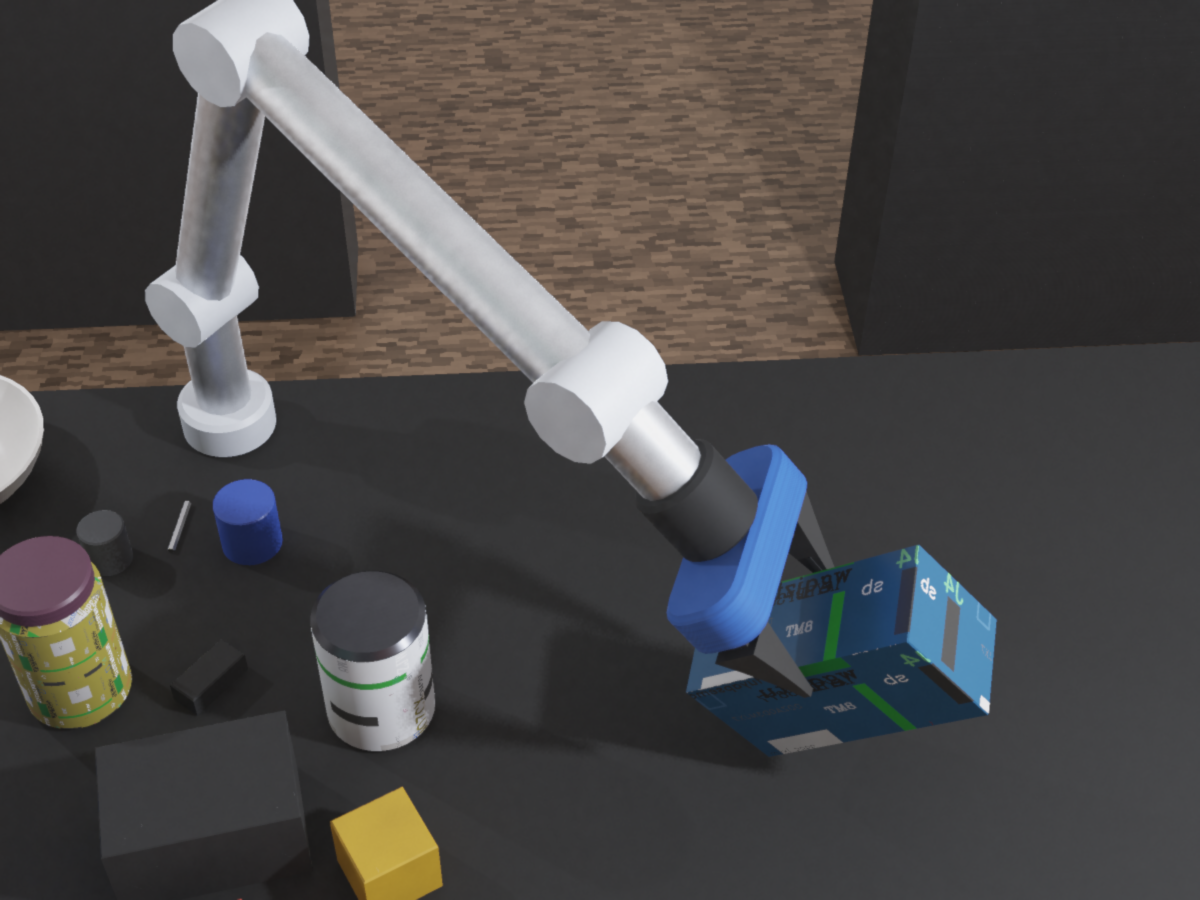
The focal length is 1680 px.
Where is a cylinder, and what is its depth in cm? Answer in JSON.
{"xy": [247, 522], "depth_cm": 121.2}
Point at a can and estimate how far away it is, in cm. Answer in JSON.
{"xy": [374, 660], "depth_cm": 105.8}
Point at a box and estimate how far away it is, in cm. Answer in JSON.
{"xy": [861, 657], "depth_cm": 98.2}
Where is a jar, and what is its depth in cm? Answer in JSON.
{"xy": [61, 633], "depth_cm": 106.8}
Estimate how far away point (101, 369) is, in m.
2.523
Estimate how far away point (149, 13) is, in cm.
219.7
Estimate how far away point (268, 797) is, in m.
1.033
